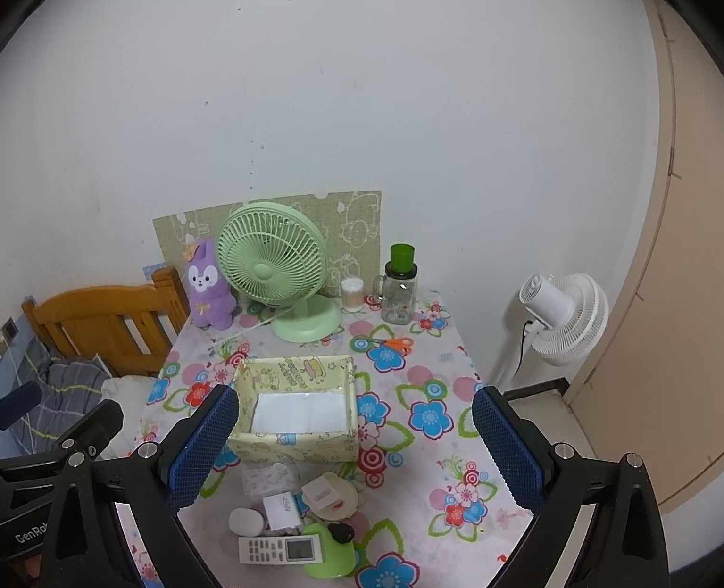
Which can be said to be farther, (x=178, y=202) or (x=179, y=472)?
(x=178, y=202)

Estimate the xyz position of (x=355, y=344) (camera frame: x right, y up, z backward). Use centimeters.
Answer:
(-1.3, -11.2, -63.7)

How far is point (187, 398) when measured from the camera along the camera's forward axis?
49.7 cm

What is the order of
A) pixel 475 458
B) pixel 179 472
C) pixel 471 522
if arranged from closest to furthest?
pixel 179 472 → pixel 471 522 → pixel 475 458

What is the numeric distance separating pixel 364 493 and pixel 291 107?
73.6cm

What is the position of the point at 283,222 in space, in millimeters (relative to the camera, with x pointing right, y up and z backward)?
(-128, 118, -453)

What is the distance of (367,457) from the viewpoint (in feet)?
1.36

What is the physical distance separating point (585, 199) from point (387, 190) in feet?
2.17

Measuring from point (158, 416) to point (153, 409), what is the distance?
2.3 cm

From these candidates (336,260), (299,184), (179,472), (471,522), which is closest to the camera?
(179,472)

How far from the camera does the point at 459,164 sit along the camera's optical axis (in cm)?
63.0

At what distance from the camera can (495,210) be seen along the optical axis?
70.2cm

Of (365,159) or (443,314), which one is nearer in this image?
(365,159)

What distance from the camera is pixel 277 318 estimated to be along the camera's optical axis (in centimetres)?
69.0

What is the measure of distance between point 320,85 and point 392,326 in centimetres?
57.7

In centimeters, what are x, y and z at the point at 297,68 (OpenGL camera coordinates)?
(-13.1, 48.2, -46.9)

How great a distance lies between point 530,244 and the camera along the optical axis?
0.77 metres

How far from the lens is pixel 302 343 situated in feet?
2.10

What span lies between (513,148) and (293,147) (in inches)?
21.44

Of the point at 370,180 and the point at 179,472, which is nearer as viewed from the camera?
the point at 179,472

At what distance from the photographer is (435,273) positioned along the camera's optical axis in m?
0.80

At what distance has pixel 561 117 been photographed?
0.55 metres

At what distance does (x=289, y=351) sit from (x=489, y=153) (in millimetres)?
677
